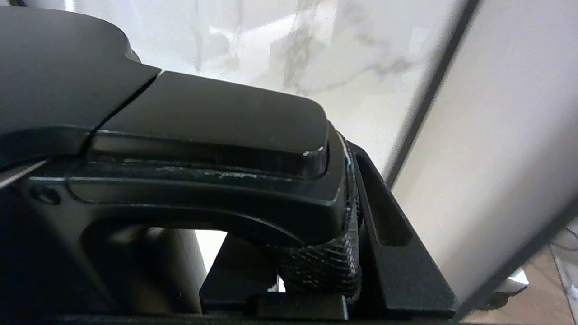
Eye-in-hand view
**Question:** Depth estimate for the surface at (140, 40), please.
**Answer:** about 39.0 cm

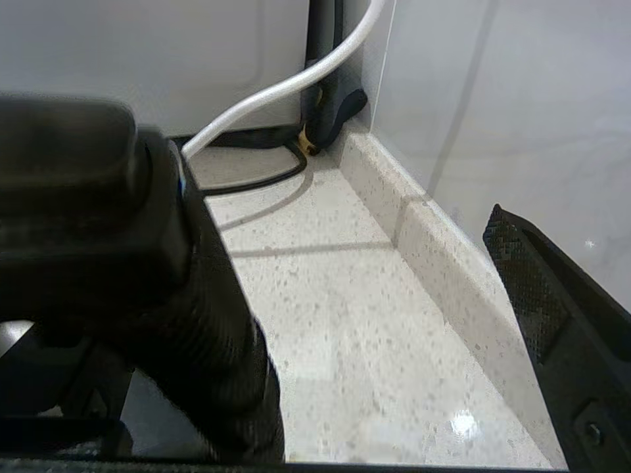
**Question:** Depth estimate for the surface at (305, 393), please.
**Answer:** about 23.1 cm

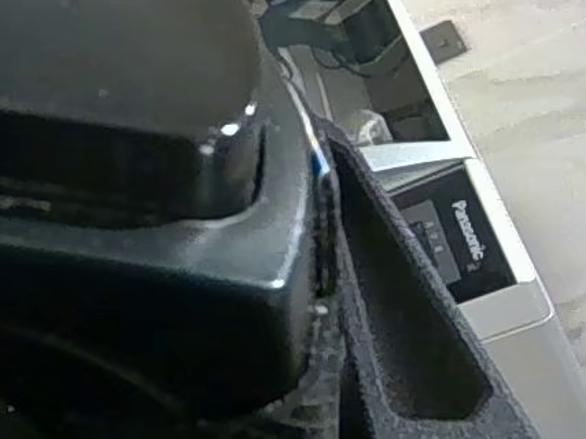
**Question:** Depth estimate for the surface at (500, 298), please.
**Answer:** about 46.3 cm

